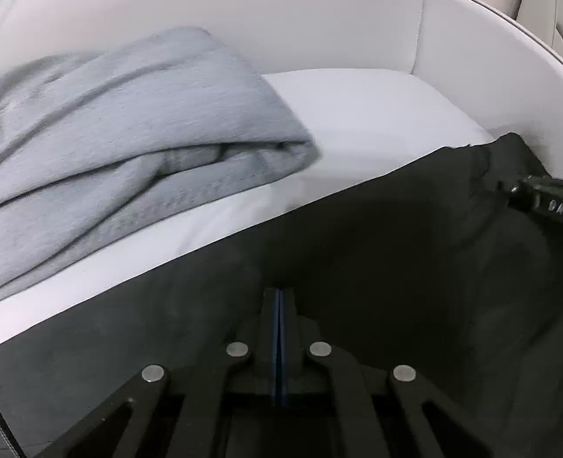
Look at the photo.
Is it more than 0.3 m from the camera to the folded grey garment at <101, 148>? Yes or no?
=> no
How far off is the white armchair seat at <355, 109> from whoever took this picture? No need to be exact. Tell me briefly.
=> Depth: 0.28 m.
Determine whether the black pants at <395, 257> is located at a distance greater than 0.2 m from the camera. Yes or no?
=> no
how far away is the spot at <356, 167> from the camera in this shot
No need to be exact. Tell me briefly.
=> Its depth is about 0.21 m.
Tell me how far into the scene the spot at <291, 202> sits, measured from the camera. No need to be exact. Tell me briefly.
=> Somewhere near 0.18 m.
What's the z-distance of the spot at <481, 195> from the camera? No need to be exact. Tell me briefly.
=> Estimated at 0.19 m.
